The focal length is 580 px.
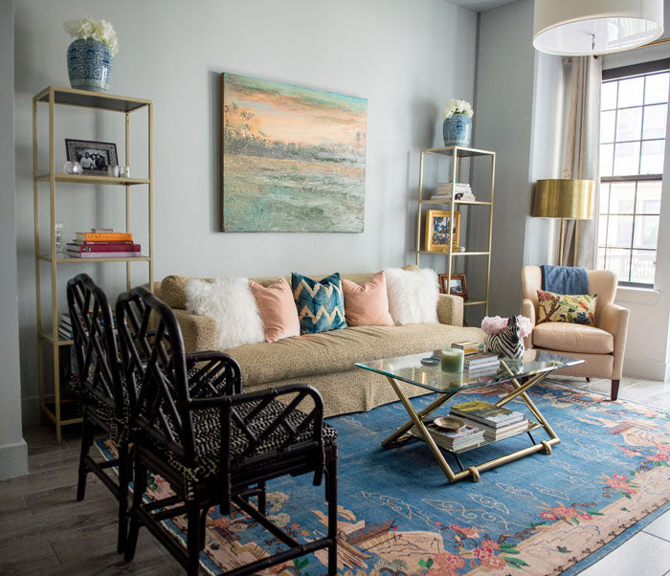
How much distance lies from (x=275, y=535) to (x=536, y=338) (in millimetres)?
2958

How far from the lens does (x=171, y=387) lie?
6.61ft

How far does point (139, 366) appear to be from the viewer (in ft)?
5.74

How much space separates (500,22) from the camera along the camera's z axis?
5.46 m

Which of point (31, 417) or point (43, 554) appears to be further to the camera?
point (31, 417)

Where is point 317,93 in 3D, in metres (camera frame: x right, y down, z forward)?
(-0.14, -1.50, 4.47)

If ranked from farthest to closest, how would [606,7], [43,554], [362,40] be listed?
[362,40], [606,7], [43,554]

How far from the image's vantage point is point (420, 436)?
2979 mm

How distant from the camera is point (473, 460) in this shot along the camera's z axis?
301 centimetres

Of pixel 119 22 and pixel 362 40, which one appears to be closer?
pixel 119 22

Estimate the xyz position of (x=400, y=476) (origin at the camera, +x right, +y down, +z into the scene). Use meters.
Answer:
(0.32, 0.91, 2.81)

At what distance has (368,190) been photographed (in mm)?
4957

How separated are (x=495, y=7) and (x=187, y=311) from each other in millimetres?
4152

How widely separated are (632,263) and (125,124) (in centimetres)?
441

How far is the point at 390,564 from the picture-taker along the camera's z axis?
6.81 ft

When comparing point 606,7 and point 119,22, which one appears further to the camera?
point 119,22

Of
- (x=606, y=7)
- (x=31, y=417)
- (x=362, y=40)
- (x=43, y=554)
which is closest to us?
(x=43, y=554)

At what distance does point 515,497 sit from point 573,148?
380 cm

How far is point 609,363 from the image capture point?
4184 millimetres

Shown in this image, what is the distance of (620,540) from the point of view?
7.55 feet

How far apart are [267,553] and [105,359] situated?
0.91 meters

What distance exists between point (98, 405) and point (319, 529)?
99 centimetres

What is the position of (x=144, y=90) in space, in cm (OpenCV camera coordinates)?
(-121, -126, 370)
